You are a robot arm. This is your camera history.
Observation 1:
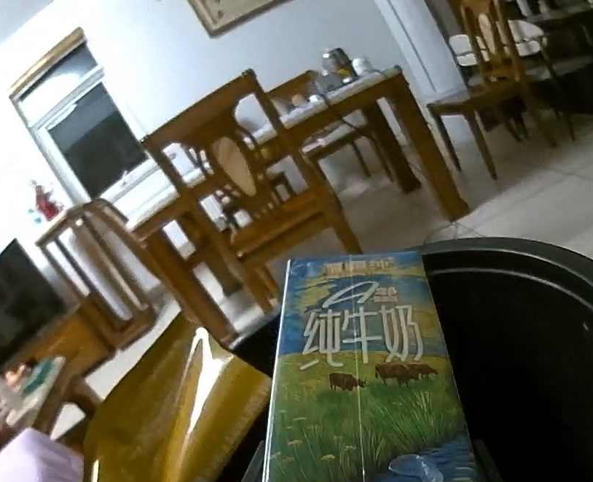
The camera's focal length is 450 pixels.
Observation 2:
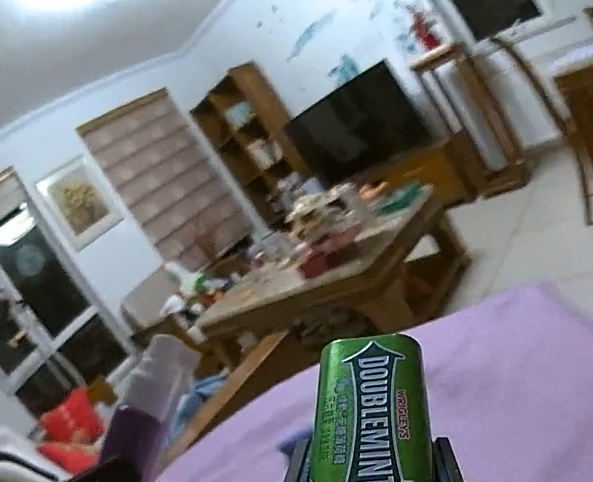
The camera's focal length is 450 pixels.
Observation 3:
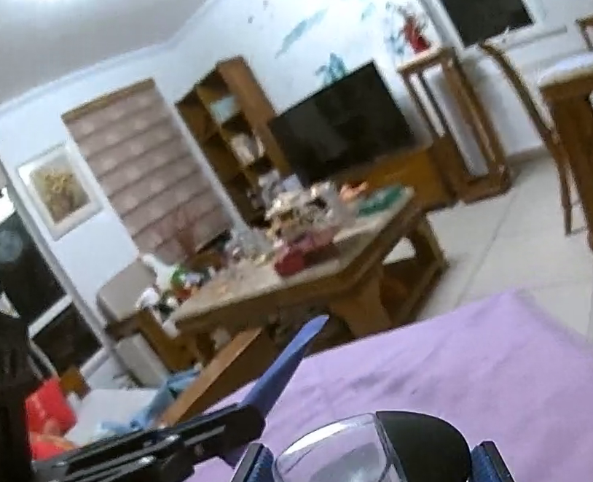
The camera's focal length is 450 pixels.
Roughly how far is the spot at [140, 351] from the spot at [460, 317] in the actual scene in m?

2.97 metres

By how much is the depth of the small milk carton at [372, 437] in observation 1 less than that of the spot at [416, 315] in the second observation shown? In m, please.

1.75 metres

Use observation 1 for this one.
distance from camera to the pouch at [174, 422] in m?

0.15 metres

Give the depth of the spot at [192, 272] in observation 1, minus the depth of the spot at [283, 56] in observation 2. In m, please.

-1.89 metres

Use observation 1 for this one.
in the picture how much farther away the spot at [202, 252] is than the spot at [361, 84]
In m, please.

0.40 metres

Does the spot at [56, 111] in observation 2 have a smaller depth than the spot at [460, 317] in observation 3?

nope

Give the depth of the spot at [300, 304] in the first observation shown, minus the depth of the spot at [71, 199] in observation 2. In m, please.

-3.42 metres

